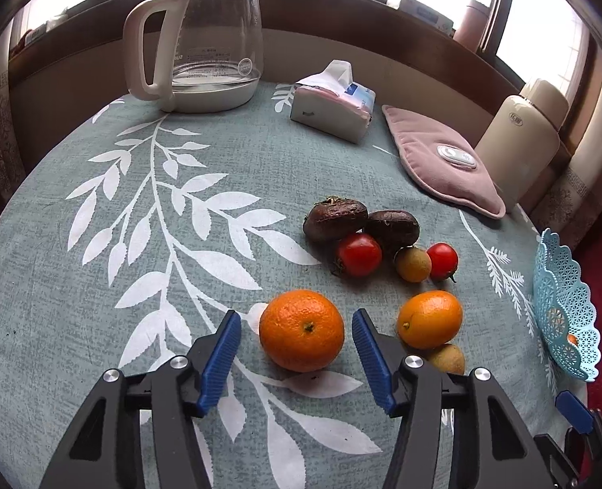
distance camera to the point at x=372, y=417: 102 mm
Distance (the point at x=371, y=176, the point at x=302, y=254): 116 mm
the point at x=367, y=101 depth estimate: 263 mm
